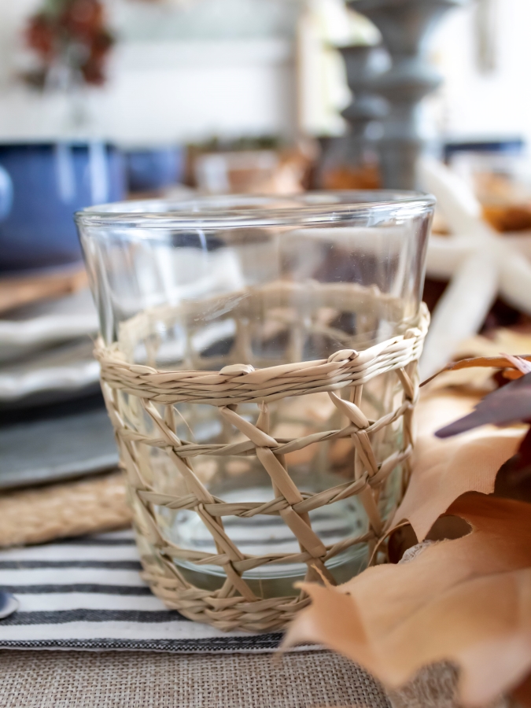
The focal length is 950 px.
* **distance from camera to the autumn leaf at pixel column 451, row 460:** 0.229 m
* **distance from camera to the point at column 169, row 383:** 0.213 m
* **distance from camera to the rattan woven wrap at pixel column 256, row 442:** 0.212 m
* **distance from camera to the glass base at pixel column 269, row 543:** 0.248 m
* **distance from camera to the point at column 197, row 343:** 0.269 m
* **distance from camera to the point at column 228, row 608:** 0.228 m
